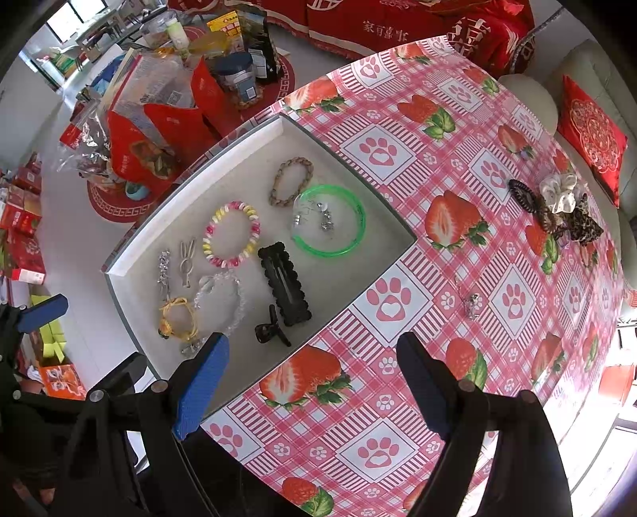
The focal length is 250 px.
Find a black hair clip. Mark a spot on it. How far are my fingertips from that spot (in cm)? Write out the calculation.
Where the fingertips would meet: pixel (314, 338), depth ~ 12.9 cm
Black hair clip: pixel (282, 277), depth ~ 23.9 cm
Ahead = object depth - fingertip depth = 23.9 - 12.9 = 11.0 cm
Right of the fingertips ~ -3.1 cm
Down from the fingertips ~ -3.1 cm
Straight-line distance = sqrt(ahead**2 + right**2 + down**2) = sqrt(11.0**2 + (-3.1)**2 + (-3.1)**2) = 11.8 cm
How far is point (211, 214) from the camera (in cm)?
25.9
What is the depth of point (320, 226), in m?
0.245
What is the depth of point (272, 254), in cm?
23.9
